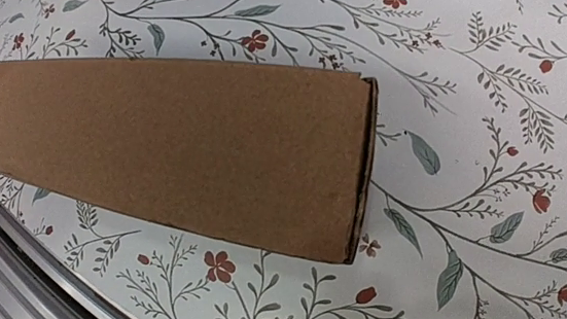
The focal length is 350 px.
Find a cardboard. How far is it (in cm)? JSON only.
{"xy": [239, 152], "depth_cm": 9.4}
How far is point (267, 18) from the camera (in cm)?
20.5
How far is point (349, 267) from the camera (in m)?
0.168
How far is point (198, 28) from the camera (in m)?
0.215
